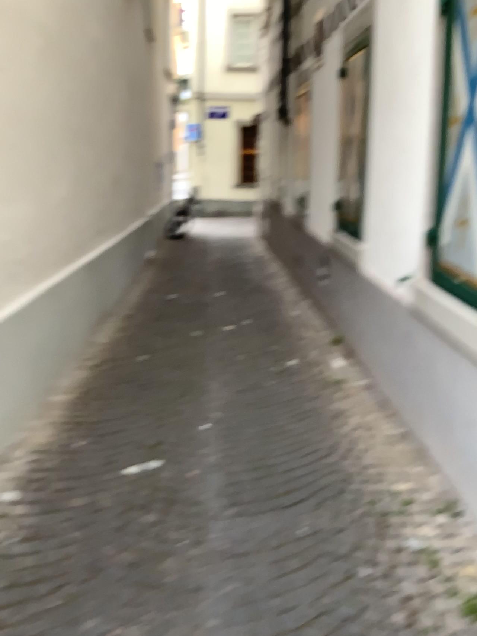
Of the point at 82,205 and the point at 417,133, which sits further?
the point at 82,205

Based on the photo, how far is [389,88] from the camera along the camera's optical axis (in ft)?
11.8

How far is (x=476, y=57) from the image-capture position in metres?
2.33

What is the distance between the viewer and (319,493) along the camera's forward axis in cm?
279

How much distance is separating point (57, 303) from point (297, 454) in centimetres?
189

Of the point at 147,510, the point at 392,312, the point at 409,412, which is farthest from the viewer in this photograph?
the point at 392,312

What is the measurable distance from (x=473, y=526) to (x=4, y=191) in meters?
2.61

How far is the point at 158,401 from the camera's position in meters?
3.87

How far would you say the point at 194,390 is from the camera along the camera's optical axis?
4.09 m

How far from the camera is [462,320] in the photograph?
8.18 feet

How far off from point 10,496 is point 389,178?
2.68 m

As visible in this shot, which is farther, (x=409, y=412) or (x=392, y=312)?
(x=392, y=312)

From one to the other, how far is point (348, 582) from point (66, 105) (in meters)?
3.47

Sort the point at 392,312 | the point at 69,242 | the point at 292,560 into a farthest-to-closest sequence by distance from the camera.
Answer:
1. the point at 69,242
2. the point at 392,312
3. the point at 292,560

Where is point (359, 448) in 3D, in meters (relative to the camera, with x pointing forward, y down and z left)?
(3.21, 0.69, -0.64)

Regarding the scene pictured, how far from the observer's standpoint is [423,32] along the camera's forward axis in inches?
115

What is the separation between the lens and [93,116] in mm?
4952

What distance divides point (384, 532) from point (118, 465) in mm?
1313

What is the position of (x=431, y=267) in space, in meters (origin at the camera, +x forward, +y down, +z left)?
(2.86, -0.24, -0.92)

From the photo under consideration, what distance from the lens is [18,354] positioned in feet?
10.6

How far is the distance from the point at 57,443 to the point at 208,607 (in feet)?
4.70

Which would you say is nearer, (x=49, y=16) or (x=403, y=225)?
(x=403, y=225)

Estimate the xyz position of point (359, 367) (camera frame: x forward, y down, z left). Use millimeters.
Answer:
(4472, 370, -895)
